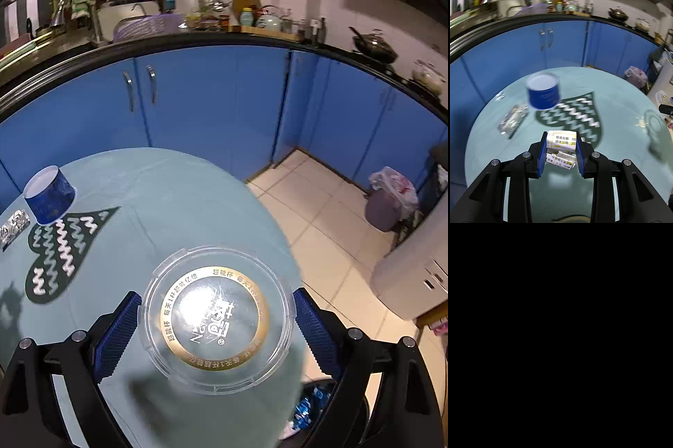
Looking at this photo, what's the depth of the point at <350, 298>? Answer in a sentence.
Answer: In camera coordinates, the point at <350, 298> has a depth of 77.6 centimeters.
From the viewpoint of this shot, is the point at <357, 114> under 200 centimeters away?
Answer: yes
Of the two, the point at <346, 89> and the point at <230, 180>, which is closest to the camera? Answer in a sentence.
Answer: Between the point at <346, 89> and the point at <230, 180>, the one more in the foreground is the point at <230, 180>.
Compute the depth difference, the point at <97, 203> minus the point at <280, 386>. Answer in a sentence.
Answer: Relative to the camera, the point at <97, 203> is deeper than the point at <280, 386> by 12.3 centimeters.
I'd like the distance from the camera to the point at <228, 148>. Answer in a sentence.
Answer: The point at <228, 148> appears at a camera distance of 85.1 centimeters.
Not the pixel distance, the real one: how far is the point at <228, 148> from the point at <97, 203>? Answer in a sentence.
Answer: Measured point to point, the point at <228, 148> and the point at <97, 203> are 69.0 centimeters apart.
